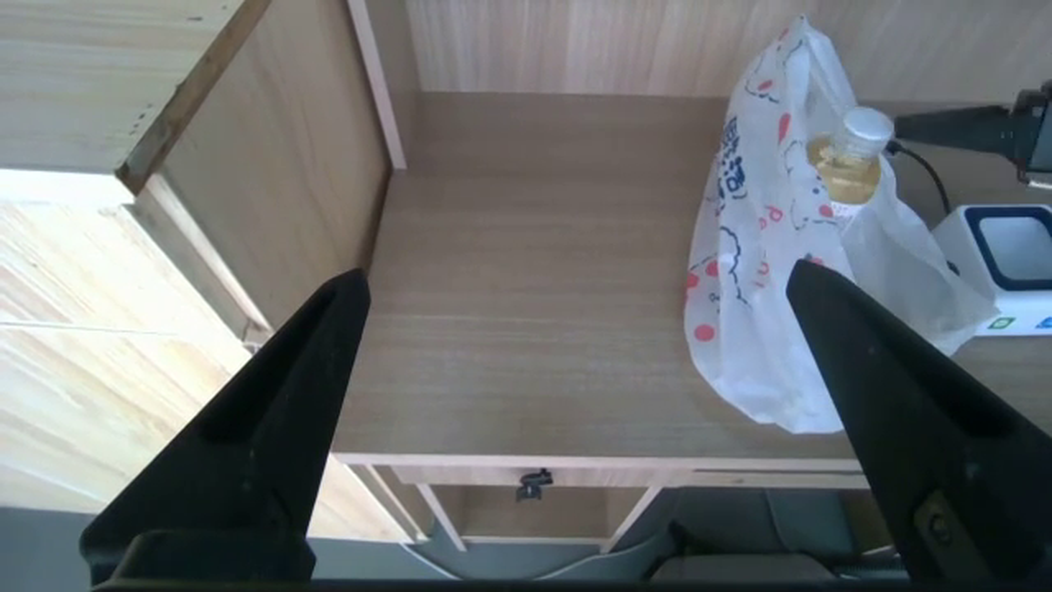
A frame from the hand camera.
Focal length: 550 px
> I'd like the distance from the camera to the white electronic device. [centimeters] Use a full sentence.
From the lens, the white electronic device is about 49.4 centimetres away.
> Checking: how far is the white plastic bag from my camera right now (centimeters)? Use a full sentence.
Judging by eye, the white plastic bag is 45.0 centimetres from the camera.
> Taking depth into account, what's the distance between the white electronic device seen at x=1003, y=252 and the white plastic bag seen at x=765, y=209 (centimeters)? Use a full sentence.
distance from the white electronic device seen at x=1003, y=252 to the white plastic bag seen at x=765, y=209 is roughly 24.2 centimetres
